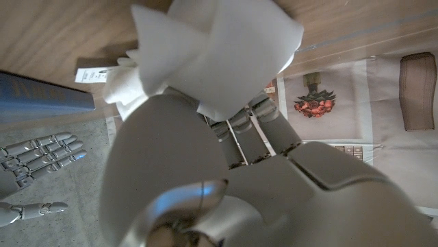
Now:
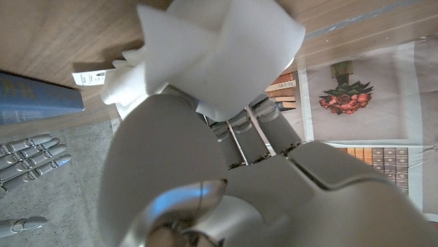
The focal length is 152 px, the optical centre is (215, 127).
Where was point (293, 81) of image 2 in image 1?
[273, 87]
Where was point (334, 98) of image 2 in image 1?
[306, 103]
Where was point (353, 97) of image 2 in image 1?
[321, 102]
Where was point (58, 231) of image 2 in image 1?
[52, 224]
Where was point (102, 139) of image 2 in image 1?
[97, 136]
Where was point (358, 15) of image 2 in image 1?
[300, 48]
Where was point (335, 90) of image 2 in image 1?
[307, 96]
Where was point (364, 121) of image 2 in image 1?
[329, 123]
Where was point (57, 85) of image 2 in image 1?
[77, 90]
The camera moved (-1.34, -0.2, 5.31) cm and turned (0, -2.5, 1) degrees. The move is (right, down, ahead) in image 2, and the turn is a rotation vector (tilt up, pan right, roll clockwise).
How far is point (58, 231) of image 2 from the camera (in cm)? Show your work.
In image 1: (52, 224)
Lens distortion: small, but non-square pixels can throw off triangulation
Estimated depth ≈ 64.3 cm
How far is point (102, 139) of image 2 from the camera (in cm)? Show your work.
In image 1: (97, 136)
Lens distortion: small
With the camera's turn undone = (97, 136) rotated by (0, 2.5, -1) degrees = (107, 138)
Parallax in x = 107 - 102 = 5 px, too small to triangulate
Estimated depth ≈ 81.8 cm
